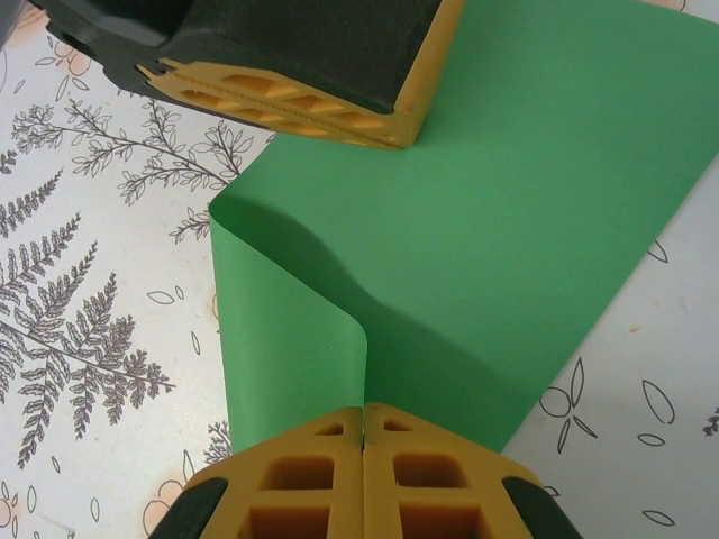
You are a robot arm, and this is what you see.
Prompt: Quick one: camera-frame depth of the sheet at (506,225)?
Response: 10.9 centimeters

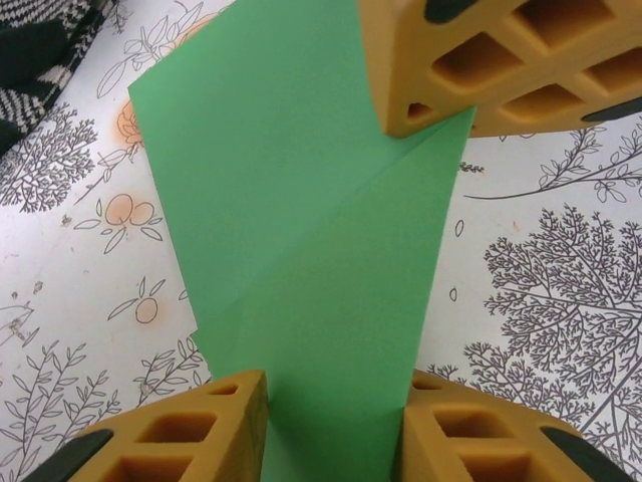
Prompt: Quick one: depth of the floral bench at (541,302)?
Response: 11.4 centimeters

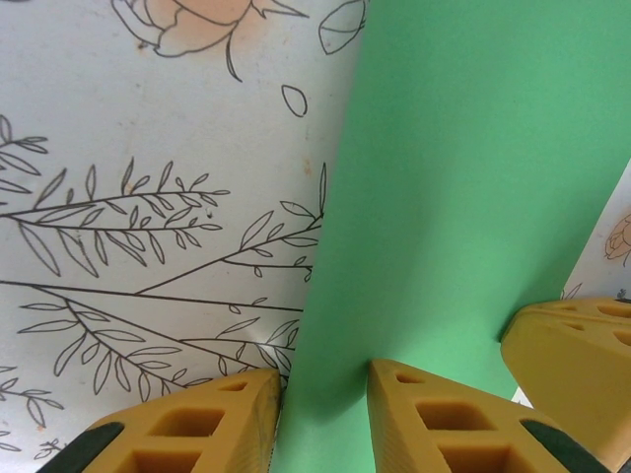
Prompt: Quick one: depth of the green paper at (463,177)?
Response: 8.4 centimeters

